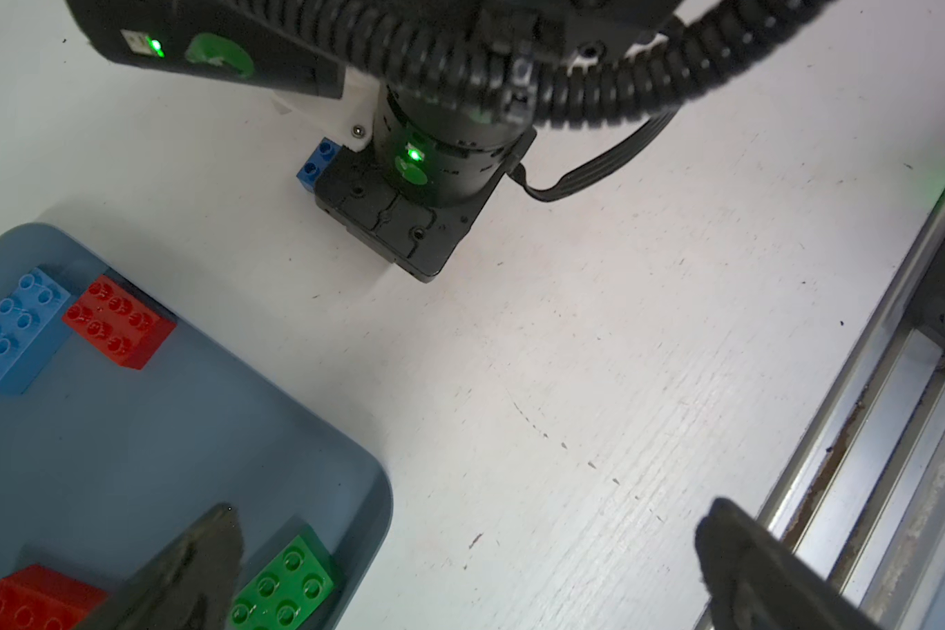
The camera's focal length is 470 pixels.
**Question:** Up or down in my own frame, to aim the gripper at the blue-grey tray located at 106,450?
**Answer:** Down

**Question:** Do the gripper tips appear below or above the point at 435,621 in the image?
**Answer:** Above

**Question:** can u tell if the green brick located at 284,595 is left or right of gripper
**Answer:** Left

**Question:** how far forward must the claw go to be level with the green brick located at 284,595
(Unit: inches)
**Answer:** 3 inches

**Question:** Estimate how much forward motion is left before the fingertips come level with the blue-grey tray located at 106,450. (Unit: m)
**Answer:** 0.13 meters

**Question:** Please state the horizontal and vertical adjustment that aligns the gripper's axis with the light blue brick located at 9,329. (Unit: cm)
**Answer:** Left: 27 centimeters, then down: 7 centimeters

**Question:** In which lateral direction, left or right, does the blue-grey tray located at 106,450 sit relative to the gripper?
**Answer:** Left

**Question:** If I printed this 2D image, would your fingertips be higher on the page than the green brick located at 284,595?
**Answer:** Yes

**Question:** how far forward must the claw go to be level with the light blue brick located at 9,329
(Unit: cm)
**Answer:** 16 centimeters

